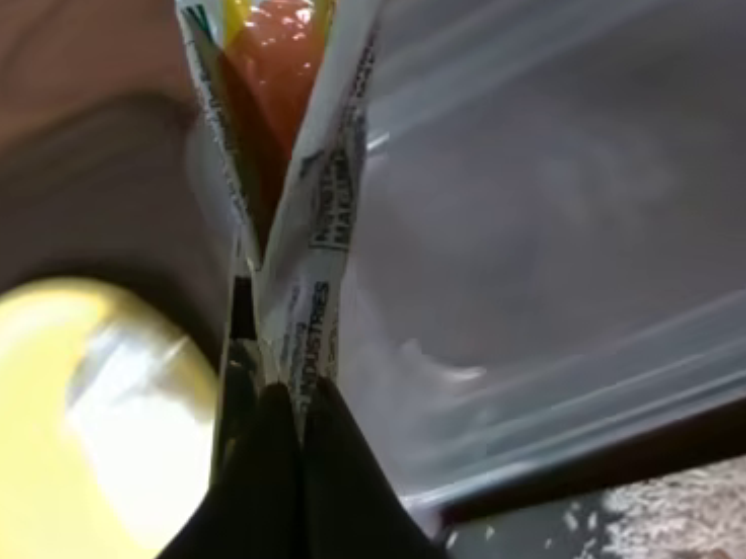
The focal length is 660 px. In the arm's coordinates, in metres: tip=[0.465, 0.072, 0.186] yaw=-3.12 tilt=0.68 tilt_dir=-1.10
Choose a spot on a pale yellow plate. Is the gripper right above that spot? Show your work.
Pale yellow plate: at (55, 454)
Going straight down, the gripper lands at: (438, 357)
Gap right in the picture ≈ -0.186 m
Gap up in the picture ≈ -0.051 m
Picture right, in the arm's axes = (cos(yaw), sin(yaw)) = (cos(-3.12), sin(-3.12)) = (-1.000, -0.022)
Picture up, in the arm's axes = (-sin(yaw), cos(yaw)) = (0.022, -1.000)
Move = gap right × picture right + gap up × picture up = -0.186 × (-1.000, -0.022) + (-0.051) × (0.022, -1.000) = (0.185, 0.055) m
Goal = tip + move = (0.465, 0.072) + (0.185, 0.055) = (0.650, 0.127) m
Distance to move = √(0.185² + 0.055²) = 0.193 m
Lined up (within 0.02 m)? 0.193 ≥ 0.02, so no
